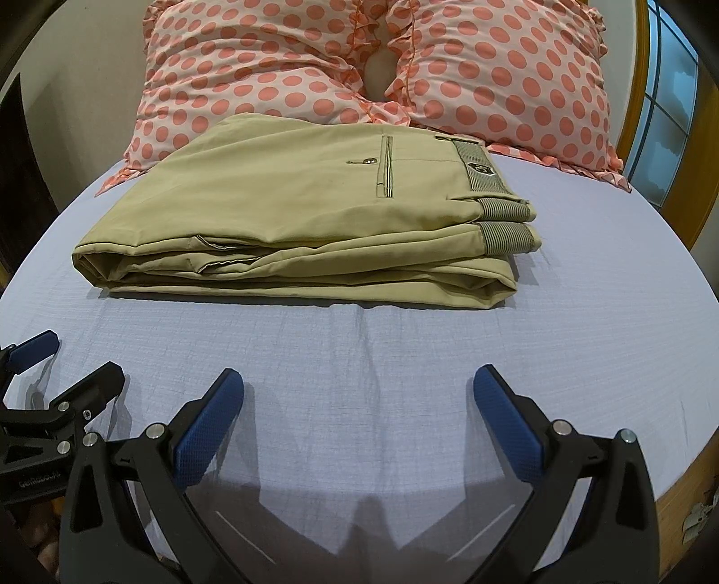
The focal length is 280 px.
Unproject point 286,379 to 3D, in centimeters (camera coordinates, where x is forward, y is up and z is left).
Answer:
(11.8, -3.9, 3.3)

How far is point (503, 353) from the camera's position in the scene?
0.124 m

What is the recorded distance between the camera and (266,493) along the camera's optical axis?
85 millimetres

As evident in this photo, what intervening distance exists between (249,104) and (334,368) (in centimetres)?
38.1

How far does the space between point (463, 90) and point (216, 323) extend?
1.282 feet

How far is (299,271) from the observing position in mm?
142

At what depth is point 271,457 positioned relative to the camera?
9.5cm

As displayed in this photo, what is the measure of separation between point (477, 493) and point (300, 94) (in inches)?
17.71

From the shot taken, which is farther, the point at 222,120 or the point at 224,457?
the point at 222,120

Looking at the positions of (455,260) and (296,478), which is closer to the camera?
(296,478)

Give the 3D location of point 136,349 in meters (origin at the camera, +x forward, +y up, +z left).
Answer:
(0.125, -0.034, 0.134)

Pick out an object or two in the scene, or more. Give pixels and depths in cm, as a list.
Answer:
- khaki pants (287, 216): 15.7 cm
- polka-dot pillows (278, 76): 31.5 cm
- bed sheet (404, 359): 12.5 cm

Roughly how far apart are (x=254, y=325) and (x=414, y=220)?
4.01 inches

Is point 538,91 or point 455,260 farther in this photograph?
point 538,91

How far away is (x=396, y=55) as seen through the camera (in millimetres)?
376

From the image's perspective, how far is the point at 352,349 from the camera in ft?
0.421

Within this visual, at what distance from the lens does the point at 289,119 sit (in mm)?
278

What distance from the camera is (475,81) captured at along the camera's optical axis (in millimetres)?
268
